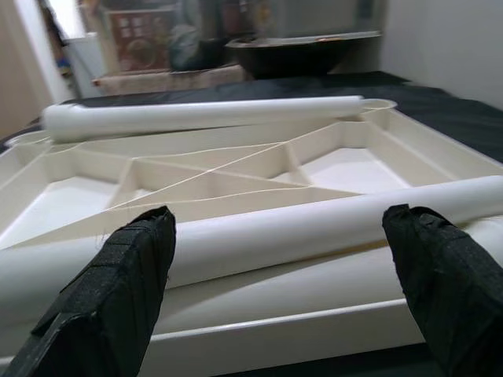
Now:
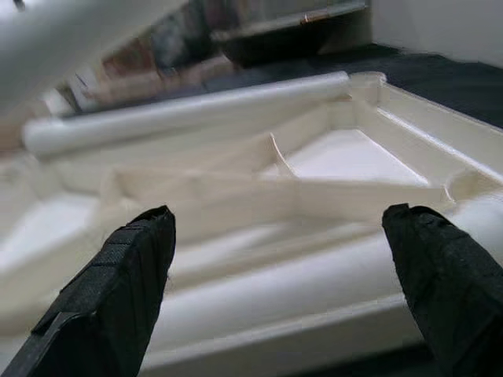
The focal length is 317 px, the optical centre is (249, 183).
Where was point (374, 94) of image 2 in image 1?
[384, 119]
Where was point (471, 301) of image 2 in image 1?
on the gripper
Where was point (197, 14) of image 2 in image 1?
[215, 21]
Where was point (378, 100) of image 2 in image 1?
[387, 124]
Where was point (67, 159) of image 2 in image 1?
[84, 145]
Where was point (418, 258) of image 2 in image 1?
on the gripper
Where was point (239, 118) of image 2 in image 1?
[255, 126]
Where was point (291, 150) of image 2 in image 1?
[304, 162]
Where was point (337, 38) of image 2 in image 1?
[348, 61]
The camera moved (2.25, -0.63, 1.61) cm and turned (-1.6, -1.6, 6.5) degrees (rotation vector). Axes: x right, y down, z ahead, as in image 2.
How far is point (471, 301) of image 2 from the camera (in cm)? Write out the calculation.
In image 1: it moves with the camera, so can't triangulate
Estimated depth ≈ 6.3 cm
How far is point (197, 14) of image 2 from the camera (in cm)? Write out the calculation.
In image 1: (215, 21)
Lens distortion: small
With the camera's turn undone = (215, 21) rotated by (1.6, 1.6, -6.5) degrees = (205, 15)
Parallax in x = 205 − 197 = 8 px, too small to triangulate
Estimated depth ≈ 105.2 cm
